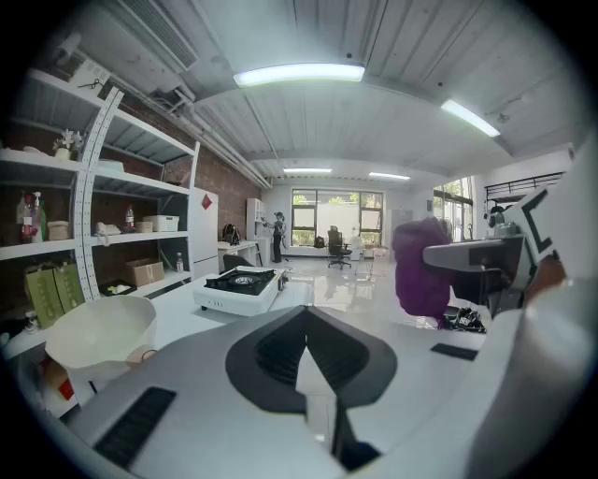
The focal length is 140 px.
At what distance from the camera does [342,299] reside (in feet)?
7.14

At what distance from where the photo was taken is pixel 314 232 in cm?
486.7

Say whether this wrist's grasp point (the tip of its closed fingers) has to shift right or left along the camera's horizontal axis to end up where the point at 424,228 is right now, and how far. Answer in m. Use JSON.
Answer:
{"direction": "right", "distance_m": 0.159}

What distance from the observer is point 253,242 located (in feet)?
10.54

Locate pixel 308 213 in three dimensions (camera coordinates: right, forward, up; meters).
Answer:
(0.249, 4.810, 0.896)

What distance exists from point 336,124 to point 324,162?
1579 millimetres

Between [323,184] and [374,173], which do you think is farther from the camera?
[323,184]

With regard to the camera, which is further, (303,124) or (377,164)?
(377,164)

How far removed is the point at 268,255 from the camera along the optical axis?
4.11m

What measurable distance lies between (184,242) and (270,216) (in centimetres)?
380.6

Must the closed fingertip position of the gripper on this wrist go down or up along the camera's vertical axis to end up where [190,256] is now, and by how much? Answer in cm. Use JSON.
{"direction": "down", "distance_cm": 12.4}

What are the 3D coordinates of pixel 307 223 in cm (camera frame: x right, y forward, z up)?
(21.7, 483.7, 57.3)

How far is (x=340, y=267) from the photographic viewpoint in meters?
3.90

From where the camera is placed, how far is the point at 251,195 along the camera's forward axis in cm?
420.7

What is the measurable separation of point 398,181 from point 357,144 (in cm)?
288.9

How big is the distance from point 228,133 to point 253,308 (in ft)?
10.49

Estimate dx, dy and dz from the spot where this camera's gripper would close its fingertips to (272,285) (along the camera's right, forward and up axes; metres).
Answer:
(-0.116, 0.394, -0.118)

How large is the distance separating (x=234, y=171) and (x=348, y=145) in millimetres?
2753

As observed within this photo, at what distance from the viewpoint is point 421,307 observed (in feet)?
0.51

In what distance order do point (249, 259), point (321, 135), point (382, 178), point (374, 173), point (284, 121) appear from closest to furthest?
point (284, 121) → point (321, 135) → point (249, 259) → point (374, 173) → point (382, 178)

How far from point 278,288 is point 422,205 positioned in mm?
5618

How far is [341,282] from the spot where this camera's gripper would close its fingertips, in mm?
3050

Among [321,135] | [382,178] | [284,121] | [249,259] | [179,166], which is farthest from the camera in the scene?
[382,178]

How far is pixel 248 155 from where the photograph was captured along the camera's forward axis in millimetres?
3086

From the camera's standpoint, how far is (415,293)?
0.537 ft

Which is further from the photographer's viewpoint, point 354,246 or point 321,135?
point 354,246

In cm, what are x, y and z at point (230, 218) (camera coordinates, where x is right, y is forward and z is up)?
(-167.5, 309.7, 50.1)
